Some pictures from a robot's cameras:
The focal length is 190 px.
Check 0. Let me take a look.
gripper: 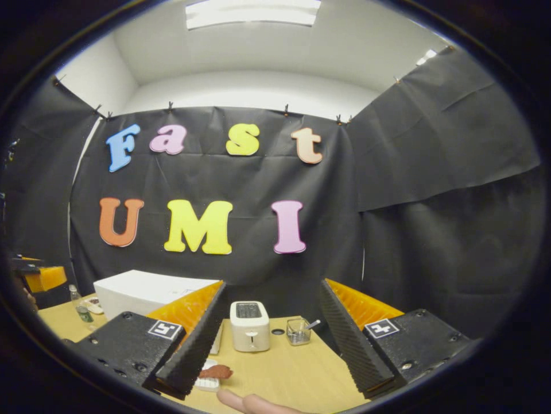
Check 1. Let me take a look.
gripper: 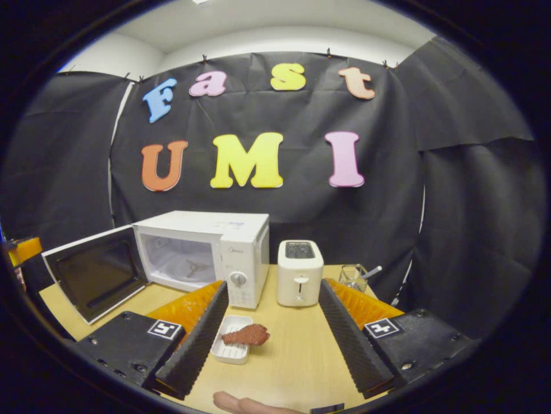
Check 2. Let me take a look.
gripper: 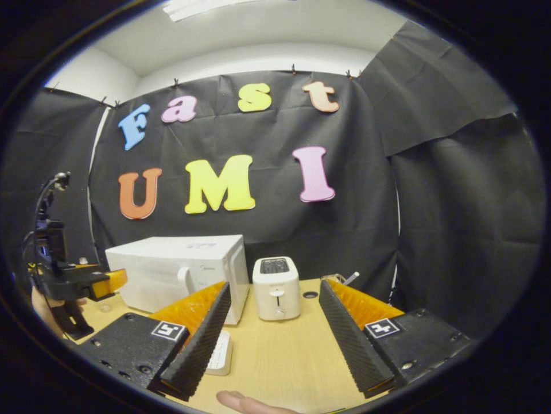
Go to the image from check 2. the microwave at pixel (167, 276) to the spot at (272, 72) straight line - 135.7 centimetres
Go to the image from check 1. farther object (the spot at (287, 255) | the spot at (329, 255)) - The spot at (329, 255)
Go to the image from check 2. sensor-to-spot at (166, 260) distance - 38.1 centimetres
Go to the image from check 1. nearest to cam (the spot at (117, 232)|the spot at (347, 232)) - The spot at (117, 232)
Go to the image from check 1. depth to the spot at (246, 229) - 48.2 centimetres
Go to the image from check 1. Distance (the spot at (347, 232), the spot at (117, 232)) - 89.3 centimetres
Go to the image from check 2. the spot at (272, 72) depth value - 91.2 centimetres
